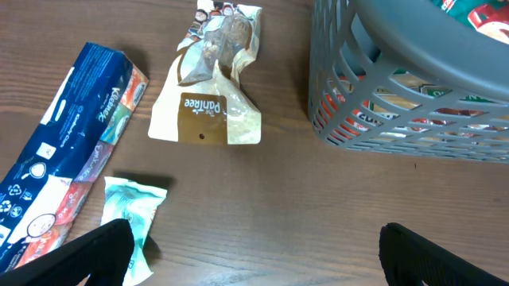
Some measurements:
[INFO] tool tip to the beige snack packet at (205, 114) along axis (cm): 24
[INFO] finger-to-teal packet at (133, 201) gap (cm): 24
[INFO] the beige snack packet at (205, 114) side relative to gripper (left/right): left
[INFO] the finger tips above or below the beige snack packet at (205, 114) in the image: below
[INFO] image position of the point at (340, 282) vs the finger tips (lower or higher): lower
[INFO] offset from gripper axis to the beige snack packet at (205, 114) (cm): 6 left, 4 down
